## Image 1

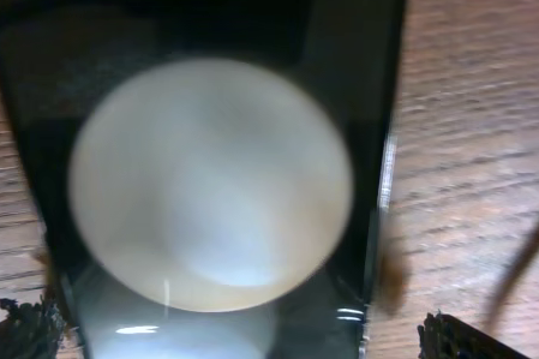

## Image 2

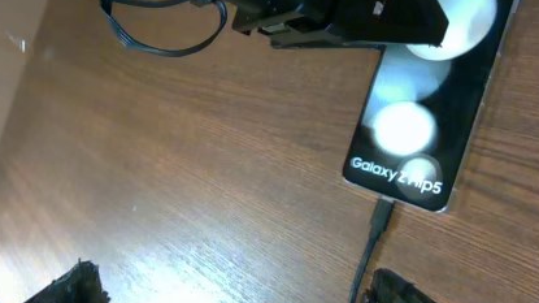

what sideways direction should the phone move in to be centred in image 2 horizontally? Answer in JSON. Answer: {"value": "left"}
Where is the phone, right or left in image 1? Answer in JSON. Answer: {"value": "left"}
